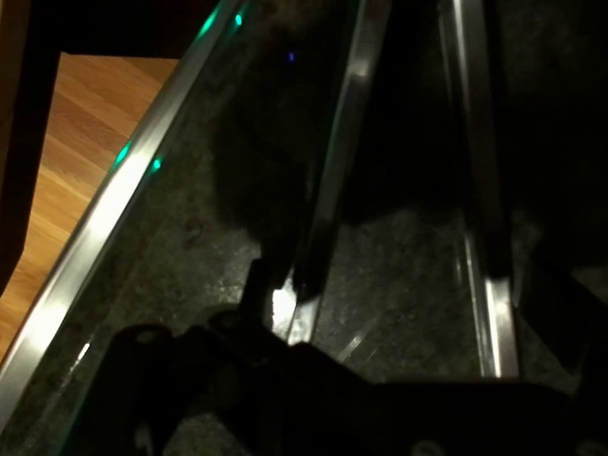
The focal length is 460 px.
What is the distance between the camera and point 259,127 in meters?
0.149

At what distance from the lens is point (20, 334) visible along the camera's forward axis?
24.5cm

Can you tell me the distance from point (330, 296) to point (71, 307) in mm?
102

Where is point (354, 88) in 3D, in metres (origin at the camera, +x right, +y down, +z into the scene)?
(0.015, -0.042, 0.140)

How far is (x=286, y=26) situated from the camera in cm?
13.8

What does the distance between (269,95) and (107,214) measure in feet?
0.359

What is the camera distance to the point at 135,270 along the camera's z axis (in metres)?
0.170

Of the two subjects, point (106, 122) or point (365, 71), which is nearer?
point (365, 71)

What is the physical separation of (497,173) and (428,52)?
43mm

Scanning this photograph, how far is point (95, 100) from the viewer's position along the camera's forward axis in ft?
3.637

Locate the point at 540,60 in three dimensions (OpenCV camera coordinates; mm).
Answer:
(69, -49, 134)

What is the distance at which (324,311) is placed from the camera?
0.554ft

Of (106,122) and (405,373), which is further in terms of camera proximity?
(106,122)

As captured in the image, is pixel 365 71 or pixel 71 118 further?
pixel 71 118

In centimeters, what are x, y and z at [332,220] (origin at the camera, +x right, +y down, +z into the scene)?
(0.9, -0.2, 15.5)

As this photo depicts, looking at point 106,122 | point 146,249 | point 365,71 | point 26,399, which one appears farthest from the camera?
point 106,122

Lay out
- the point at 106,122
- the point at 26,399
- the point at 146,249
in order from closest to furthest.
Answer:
the point at 146,249 < the point at 26,399 < the point at 106,122

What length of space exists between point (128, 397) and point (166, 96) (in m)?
0.128

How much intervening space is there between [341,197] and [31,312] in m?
0.184

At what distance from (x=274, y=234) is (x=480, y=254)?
0.228ft

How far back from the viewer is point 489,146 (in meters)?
0.142

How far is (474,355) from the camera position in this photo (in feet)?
0.555

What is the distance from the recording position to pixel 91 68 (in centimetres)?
108.4
